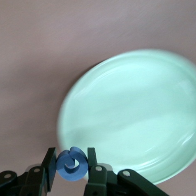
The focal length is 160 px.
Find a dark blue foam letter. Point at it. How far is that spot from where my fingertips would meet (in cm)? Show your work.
Where the fingertips would meet: at (71, 155), depth: about 16.4 cm
Dark blue foam letter: at (71, 164), depth: about 14.7 cm
Ahead = object depth - fingertip depth = 14.7 - 16.4 = -1.7 cm
Right of the fingertips: about 0.1 cm
Down from the fingertips: about 0.2 cm
Straight-line distance = sqrt(ahead^2 + right^2 + down^2) = sqrt((-1.7)^2 + 0.1^2 + 0.2^2) = 1.7 cm
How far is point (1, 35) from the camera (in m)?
0.193
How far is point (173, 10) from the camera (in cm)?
18.7
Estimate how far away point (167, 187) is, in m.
0.264
